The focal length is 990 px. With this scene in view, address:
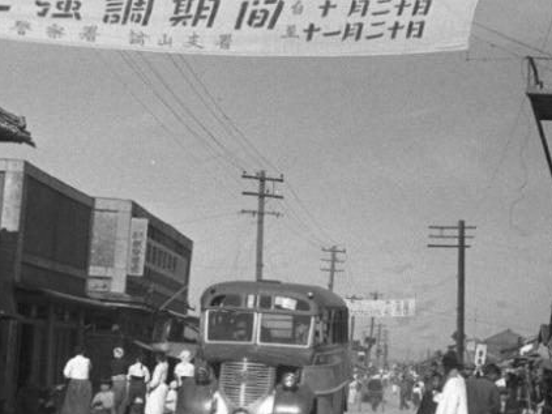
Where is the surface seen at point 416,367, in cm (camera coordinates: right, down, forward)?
(1075, 1225, 7520)

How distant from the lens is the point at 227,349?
1706cm

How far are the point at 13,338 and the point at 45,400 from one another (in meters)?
1.83

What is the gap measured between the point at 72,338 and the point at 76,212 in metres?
3.94

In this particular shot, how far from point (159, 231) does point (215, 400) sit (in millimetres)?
20282

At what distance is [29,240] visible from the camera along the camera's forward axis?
2415 cm

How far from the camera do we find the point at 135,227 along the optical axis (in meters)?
31.4

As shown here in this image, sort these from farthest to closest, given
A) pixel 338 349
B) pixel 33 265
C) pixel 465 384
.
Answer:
pixel 33 265 → pixel 338 349 → pixel 465 384

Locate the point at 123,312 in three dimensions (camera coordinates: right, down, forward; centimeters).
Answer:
(-444, 308, 2876)

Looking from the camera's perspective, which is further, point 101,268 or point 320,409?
point 101,268

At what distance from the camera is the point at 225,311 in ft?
58.2

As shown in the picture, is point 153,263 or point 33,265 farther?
point 153,263

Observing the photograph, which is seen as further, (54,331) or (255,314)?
(54,331)

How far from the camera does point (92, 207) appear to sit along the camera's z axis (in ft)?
98.4

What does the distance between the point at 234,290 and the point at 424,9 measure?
30.3ft

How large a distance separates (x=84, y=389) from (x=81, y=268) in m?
9.09

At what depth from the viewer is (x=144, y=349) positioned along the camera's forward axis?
30.7 metres

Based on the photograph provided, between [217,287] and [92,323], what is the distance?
11.0 metres

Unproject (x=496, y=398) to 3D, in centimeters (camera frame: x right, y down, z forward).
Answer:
(298, 259, 1328)

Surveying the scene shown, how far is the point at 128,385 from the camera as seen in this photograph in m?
22.5

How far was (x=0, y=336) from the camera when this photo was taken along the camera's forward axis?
2119 centimetres

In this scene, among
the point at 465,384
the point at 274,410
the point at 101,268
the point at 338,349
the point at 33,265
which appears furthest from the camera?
the point at 101,268

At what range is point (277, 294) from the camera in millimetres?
17719
